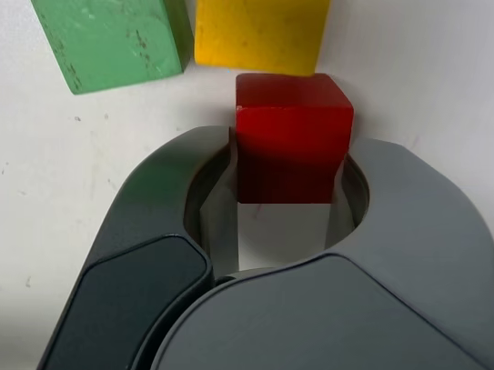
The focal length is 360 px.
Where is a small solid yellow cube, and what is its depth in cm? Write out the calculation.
Pixel: (262, 5)
Endpoints: (196, 9), (325, 16)
Span in pixels = sqrt((325 - 196)^2 + (16 - 9)^2) = 129 px
Actual span: about 4.0 cm
Depth = focal length * actual span / span in pixels = 360 * 4.0 / 129 = 11.2 cm
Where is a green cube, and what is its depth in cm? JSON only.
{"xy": [113, 17], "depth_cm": 11.0}
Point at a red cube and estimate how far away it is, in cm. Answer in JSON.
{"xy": [293, 120], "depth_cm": 11.5}
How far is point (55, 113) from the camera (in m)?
0.167
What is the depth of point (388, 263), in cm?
6.5
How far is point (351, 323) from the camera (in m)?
0.055
